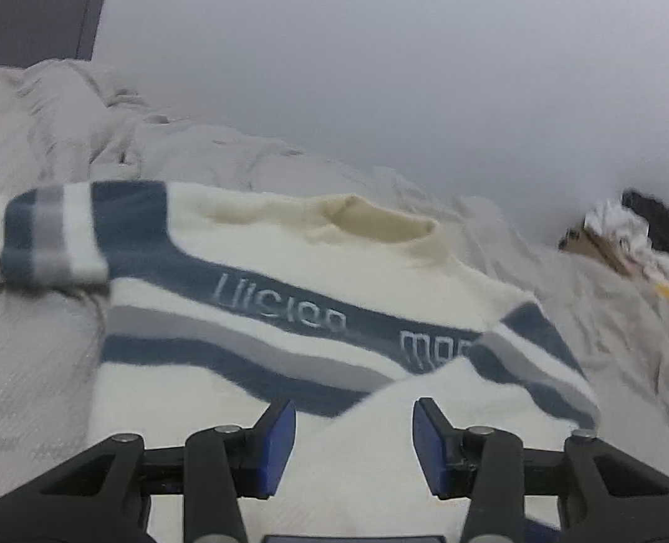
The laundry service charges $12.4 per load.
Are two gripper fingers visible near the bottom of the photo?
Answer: Yes, two gripper fingers are visible there.
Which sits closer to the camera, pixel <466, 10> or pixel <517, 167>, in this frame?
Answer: Pixel <466, 10>.
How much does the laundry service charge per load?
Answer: $12.4 per load
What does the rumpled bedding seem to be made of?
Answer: It seems to be made of soft woven fabric.
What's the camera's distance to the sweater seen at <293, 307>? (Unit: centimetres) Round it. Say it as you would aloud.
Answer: Forty-four centimetres.
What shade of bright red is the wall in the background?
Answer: The wall is not red; it is a pale grey.
